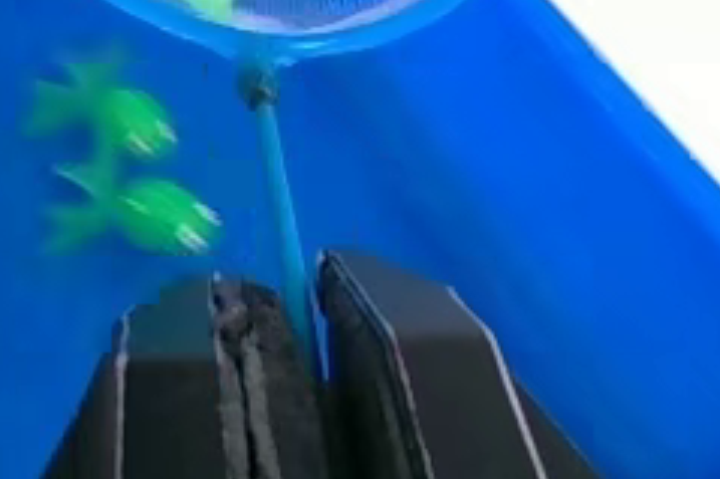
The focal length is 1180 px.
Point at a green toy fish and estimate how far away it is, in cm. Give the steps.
Location: (158, 215)
Edges: (53, 208), (213, 212)
Size in pixels = sqrt((213 - 53)^2 + (212 - 208)^2) = 160 px
Physical size ≈ 3.5 cm
Distance from the camera = focal length * physical size / size in pixels = 1180 * 3.5 / 160 = 25.8 cm
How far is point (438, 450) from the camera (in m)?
0.07
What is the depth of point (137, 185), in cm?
26.0
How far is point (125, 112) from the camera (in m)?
0.27
